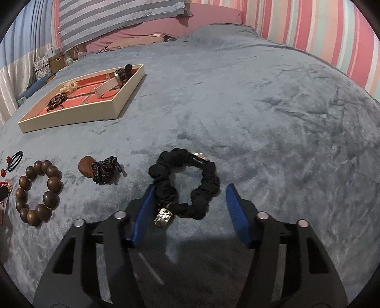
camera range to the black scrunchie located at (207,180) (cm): 12.7
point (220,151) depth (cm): 15.8
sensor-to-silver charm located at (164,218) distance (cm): 10.7
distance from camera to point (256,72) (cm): 28.1
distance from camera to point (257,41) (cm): 40.7
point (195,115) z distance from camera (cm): 19.9
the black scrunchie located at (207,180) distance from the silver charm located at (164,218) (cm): 4.9
